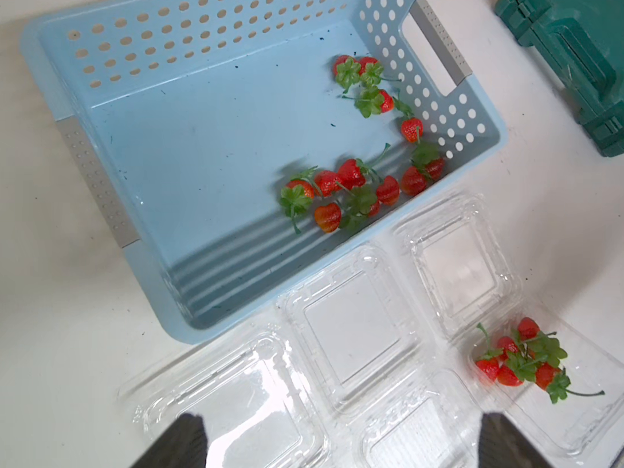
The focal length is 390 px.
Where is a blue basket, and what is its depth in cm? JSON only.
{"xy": [186, 83], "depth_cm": 33.5}
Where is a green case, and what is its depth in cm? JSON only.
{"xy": [572, 10], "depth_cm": 45.2}
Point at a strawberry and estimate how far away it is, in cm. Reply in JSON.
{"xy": [388, 189], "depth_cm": 34.9}
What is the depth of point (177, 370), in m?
0.27
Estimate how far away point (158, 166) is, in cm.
30.8
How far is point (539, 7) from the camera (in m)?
0.45
